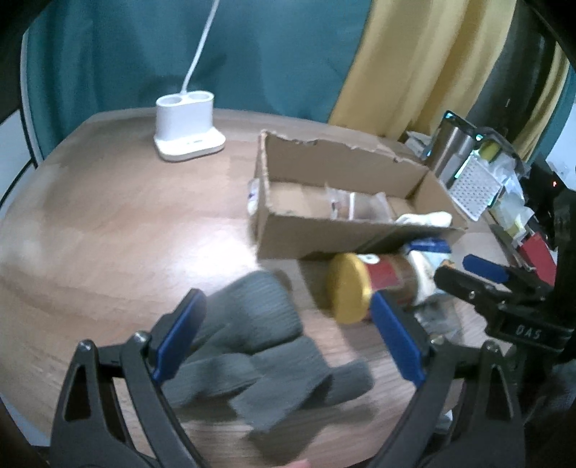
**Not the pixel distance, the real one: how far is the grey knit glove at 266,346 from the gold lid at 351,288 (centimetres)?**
7.4 cm

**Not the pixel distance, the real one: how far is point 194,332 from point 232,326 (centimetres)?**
4.2 cm

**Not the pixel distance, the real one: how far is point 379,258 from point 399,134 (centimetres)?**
56.2 cm

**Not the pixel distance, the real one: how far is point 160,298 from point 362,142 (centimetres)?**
49.9 cm

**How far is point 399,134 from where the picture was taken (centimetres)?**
55.1 cm

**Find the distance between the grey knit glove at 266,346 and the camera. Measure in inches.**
4.9 in

